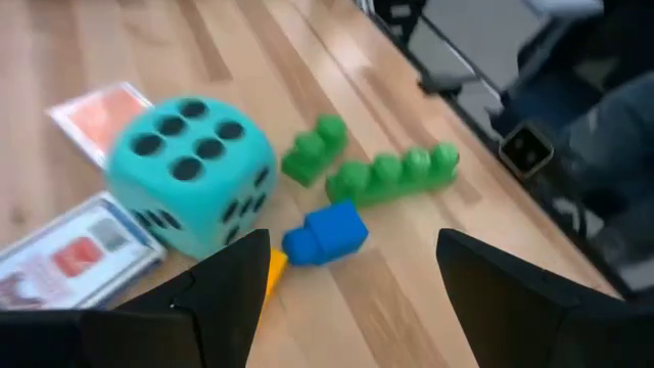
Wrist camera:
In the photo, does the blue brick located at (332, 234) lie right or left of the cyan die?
Right
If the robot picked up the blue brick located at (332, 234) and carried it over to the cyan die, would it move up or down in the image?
Up
